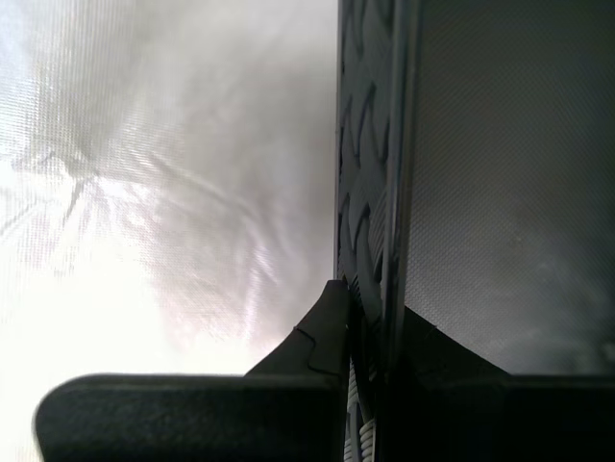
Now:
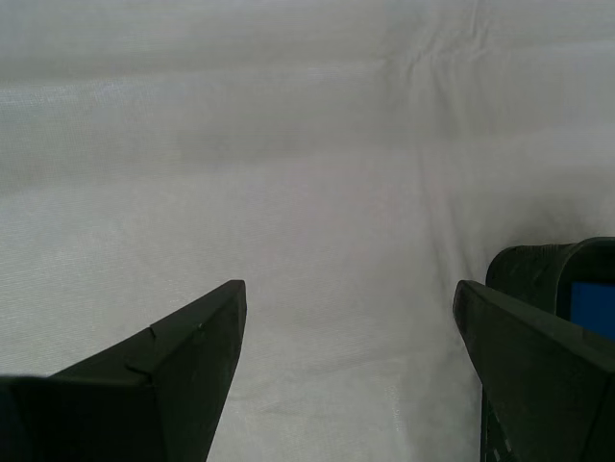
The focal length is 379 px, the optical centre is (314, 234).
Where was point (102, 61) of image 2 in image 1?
out of view
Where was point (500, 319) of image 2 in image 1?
on the gripper
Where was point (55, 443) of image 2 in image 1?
on the gripper
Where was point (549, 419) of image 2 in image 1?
on the gripper
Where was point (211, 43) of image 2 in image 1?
out of view
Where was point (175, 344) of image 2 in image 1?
on the gripper
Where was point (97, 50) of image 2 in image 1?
out of view
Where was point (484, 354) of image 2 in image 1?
on the gripper
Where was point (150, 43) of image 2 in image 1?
out of view
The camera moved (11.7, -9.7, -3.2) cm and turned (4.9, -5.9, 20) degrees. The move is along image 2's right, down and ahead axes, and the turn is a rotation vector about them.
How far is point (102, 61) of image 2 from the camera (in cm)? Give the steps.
Same point in image 1: out of view, so can't triangulate
Estimated depth ≈ 20.1 cm
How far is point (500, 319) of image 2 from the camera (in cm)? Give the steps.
Same point in image 1: it moves with the camera, so can't triangulate
Estimated depth ≈ 8.3 cm
